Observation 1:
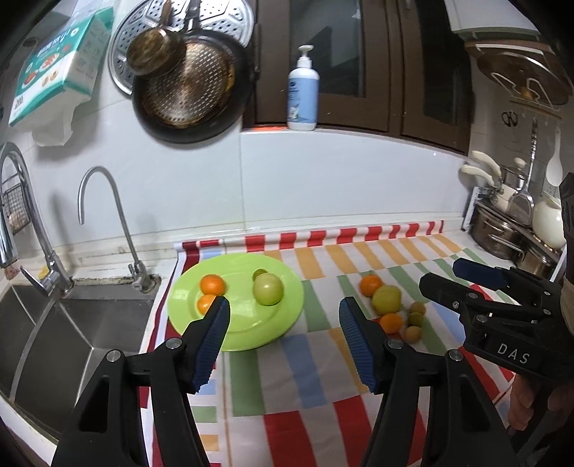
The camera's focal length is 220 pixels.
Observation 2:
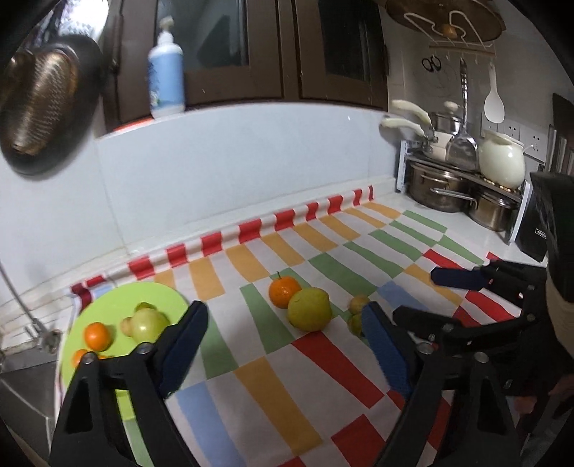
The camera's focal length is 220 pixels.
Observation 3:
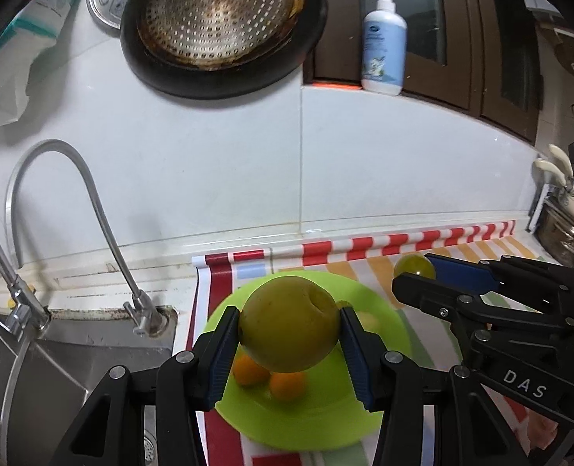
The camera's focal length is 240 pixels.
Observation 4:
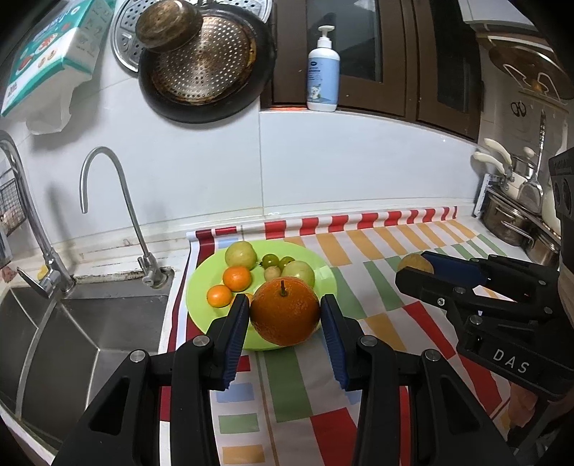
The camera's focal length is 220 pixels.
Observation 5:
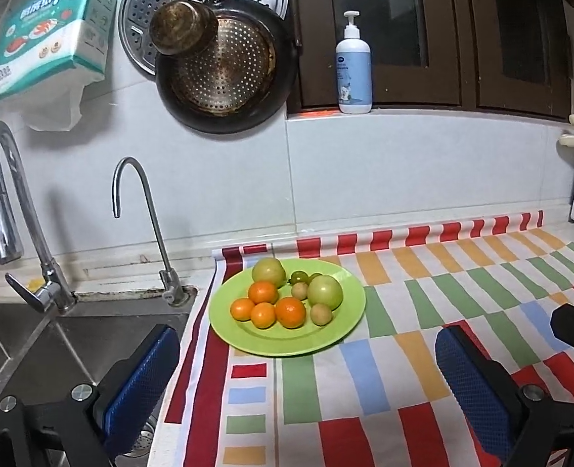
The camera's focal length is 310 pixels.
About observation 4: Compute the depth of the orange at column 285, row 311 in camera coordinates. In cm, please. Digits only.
10.8
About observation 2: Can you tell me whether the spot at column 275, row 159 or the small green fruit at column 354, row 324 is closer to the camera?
small green fruit at column 354, row 324
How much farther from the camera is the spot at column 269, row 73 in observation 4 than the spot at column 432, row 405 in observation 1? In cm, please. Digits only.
22.9
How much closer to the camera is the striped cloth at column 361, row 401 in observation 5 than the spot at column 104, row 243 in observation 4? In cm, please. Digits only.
9.7
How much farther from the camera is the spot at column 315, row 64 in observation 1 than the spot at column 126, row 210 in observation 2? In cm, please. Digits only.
8.9
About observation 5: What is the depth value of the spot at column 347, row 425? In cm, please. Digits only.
25.1
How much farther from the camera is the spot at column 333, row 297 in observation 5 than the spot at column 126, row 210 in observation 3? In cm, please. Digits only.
12.4
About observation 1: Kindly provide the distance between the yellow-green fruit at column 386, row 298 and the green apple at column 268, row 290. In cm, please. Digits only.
17.6
